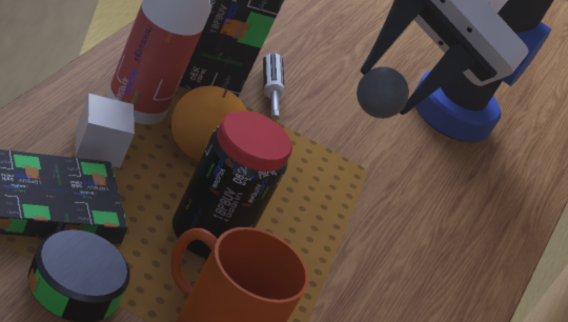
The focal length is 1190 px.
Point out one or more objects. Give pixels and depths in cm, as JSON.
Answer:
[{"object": "ball", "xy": [382, 93], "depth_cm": 96.6}, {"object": "box", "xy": [43, 195], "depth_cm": 108.1}, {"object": "bottle", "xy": [164, 36], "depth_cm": 118.9}, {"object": "cube", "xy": [104, 129], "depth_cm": 115.5}]

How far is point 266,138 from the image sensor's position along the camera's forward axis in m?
1.09

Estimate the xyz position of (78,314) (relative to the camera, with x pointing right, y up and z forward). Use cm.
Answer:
(-17.5, -13.0, 100.0)

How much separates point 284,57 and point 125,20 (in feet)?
4.46

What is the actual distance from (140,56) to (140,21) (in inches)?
1.41

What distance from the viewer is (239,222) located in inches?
43.51

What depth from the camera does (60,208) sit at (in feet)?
3.53

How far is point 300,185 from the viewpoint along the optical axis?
128.7 cm

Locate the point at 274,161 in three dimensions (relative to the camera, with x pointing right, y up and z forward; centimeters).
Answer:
(-0.9, 0.0, 106.8)

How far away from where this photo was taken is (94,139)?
1161 mm

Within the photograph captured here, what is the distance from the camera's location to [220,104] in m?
1.21

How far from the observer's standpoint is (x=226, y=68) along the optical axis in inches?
52.27

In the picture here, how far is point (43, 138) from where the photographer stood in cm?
117.7

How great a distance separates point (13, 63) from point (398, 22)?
1.27m
